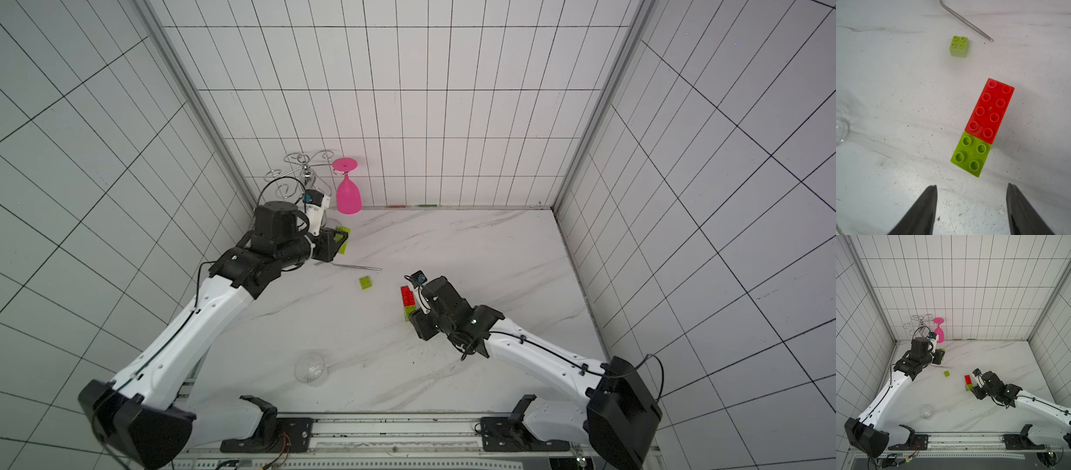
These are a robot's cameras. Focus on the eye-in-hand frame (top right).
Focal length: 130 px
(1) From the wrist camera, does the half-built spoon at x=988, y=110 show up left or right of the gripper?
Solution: To grasp the half-built spoon at x=988, y=110, the jaws have to slide right.
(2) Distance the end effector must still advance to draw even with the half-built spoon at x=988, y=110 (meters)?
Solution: The along-axis distance from the fingertips to the half-built spoon at x=988, y=110 works out to 0.065 m.
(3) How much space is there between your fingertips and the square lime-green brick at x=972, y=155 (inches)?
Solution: The straight-line distance between the gripper tips and the square lime-green brick at x=972, y=155 is 1.4 in.
